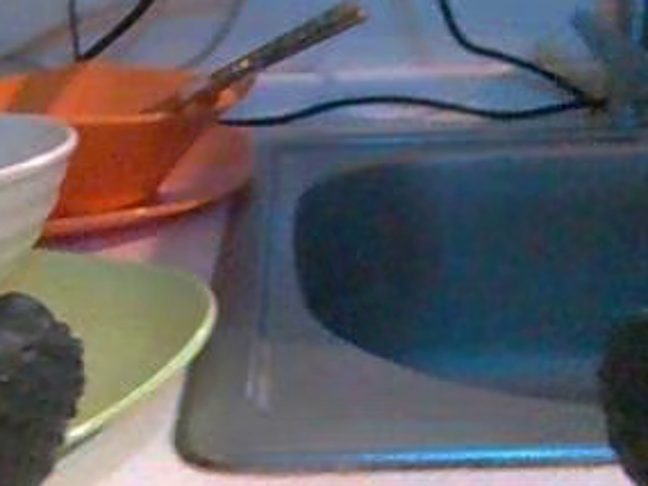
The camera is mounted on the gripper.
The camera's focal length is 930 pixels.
**Question:** Is point (424, 332) or is point (251, 210) the farther one from the camera?
**Answer:** point (424, 332)

**Question:** Give me the depth of point (310, 475). Report lengths in centimeters. Roughly is fine.
**Answer:** 26 cm

**Question:** Find the distance between point (221, 207) and the camera. Report lengths in centimeters. Roughly is fine.
**Answer:** 51 cm

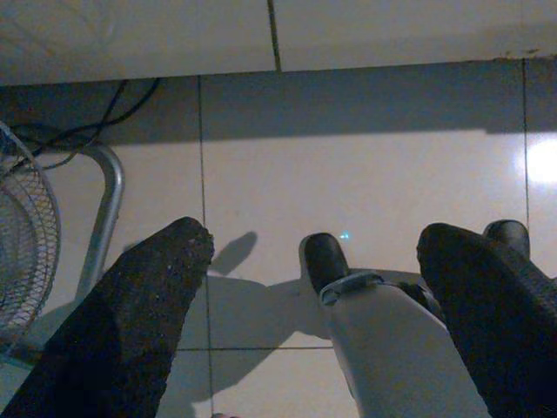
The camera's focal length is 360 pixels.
**Question:** Is point (462, 175) or is point (121, 323) the farther one from the camera?
**Answer:** point (462, 175)

**Question:** Give me the depth of point (310, 195). Report lengths in centimeters. Roughly is fine.
**Answer:** 63 cm

**Question:** Find the distance between point (110, 217) and the camera. Report lengths in centimeters. Roughly is fine.
**Answer:** 63 cm

